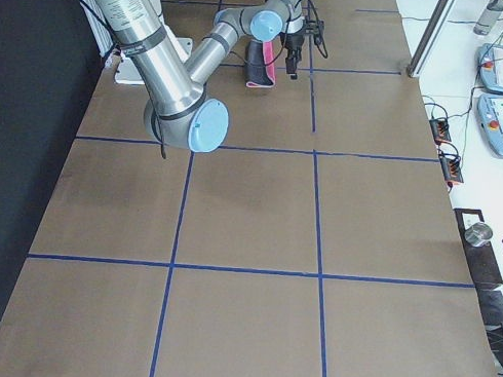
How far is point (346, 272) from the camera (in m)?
1.011
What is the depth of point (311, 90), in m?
1.402
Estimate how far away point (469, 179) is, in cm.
130.1
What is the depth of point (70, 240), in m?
1.061
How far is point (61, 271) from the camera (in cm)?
101.2
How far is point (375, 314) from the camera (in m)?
0.951
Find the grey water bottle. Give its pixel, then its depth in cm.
(499, 0), 165.0 cm
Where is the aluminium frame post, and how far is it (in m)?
(442, 22), 1.223 m
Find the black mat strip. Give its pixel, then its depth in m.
(486, 271), 1.052 m
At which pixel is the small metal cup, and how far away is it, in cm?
(475, 234), 108.3 cm
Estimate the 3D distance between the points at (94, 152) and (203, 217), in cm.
43.4
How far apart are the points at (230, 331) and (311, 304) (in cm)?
21.5
